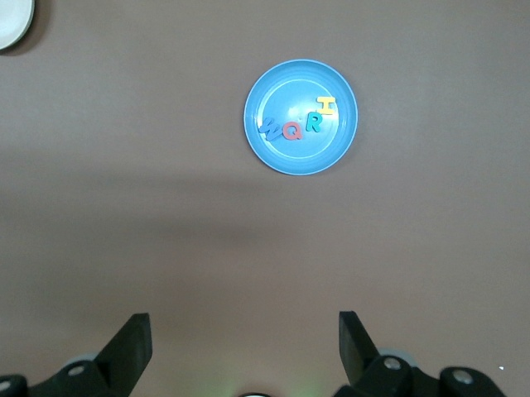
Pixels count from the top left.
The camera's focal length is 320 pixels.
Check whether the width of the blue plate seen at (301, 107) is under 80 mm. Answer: no
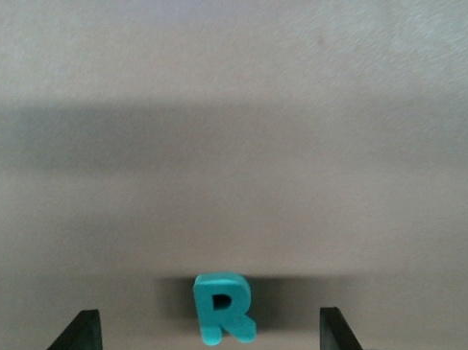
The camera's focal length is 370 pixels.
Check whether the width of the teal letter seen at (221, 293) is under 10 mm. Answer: no
